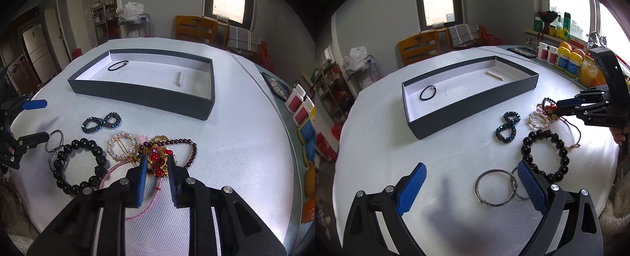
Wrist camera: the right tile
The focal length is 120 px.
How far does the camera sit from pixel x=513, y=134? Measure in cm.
About 17.5 cm.
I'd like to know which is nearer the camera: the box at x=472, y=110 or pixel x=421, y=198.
Pixel x=421, y=198.
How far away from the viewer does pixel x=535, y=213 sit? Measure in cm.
About 10.4 cm.
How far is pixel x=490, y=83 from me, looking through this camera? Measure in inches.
About 11.1 in.
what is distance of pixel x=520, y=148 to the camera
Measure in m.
About 0.164 m.
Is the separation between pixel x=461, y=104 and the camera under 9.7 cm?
Nope.
